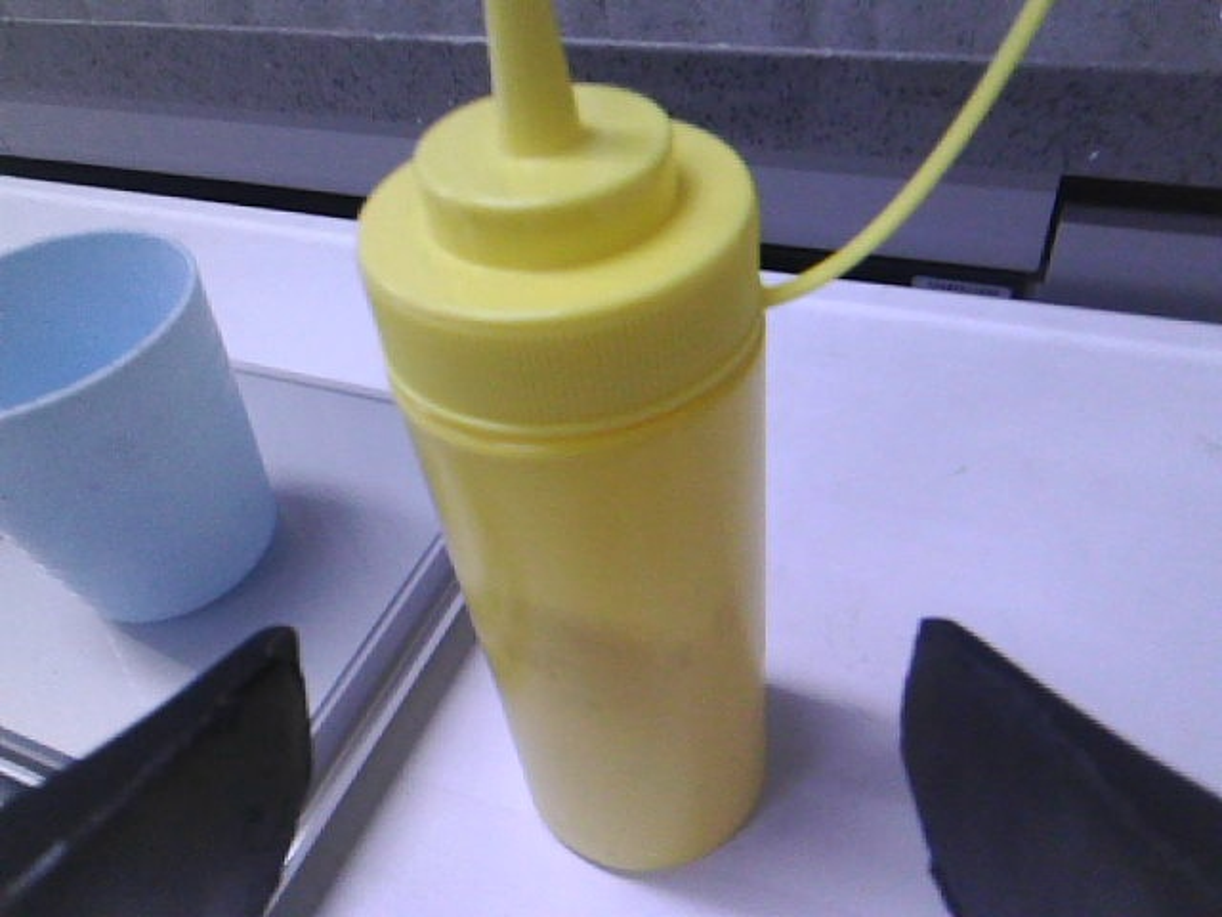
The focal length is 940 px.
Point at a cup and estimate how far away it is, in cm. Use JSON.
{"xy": [134, 478], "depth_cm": 21.6}
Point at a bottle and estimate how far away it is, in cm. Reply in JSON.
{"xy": [562, 247], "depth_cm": 12.7}
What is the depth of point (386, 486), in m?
0.287
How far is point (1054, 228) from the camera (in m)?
0.368
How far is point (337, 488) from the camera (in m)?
0.288
